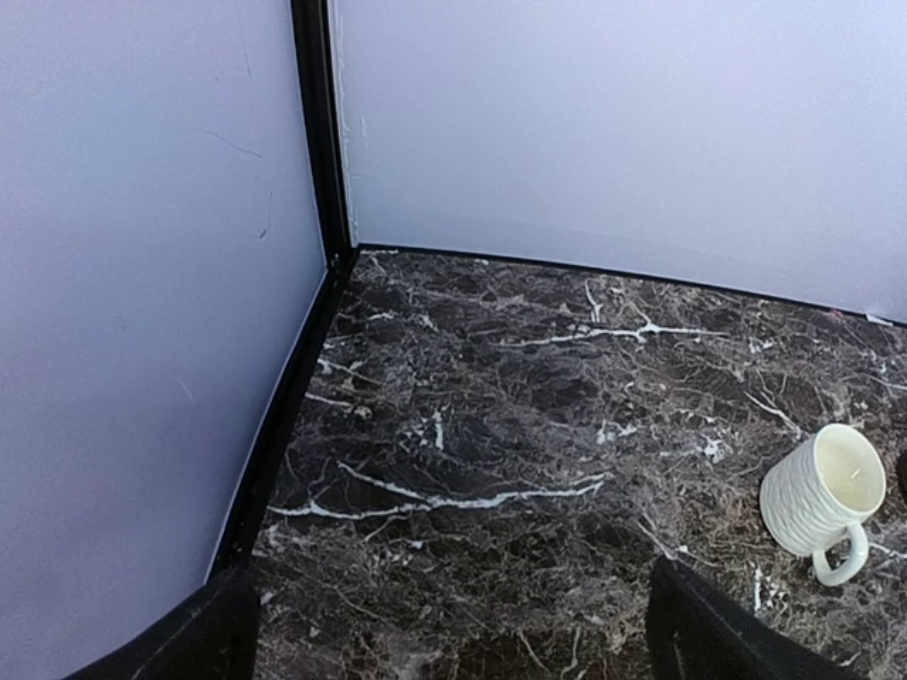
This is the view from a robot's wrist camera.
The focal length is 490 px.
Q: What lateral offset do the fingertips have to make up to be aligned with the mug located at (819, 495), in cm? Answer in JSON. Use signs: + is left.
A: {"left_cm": -29.6}
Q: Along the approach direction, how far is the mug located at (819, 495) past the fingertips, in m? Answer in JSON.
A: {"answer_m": 0.156}
